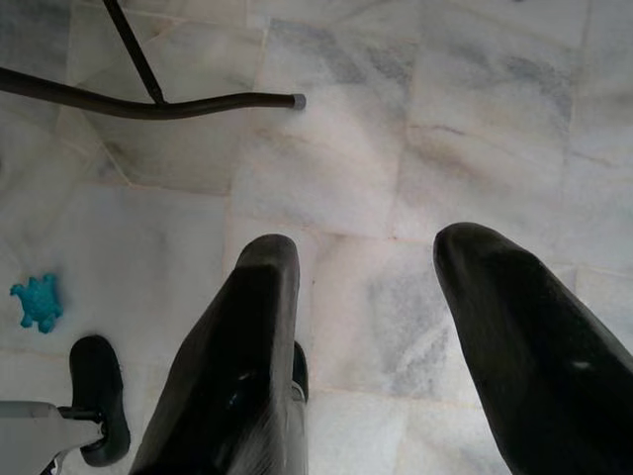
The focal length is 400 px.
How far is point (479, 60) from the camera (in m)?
0.71
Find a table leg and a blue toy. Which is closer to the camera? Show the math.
Table leg: at (148, 108), depth ~ 51.9 cm
Blue toy: at (38, 301), depth ~ 62.6 cm
Depths: 51.9 < 62.6
Closer to the camera: table leg
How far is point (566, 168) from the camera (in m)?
0.70
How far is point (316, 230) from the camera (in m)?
0.67
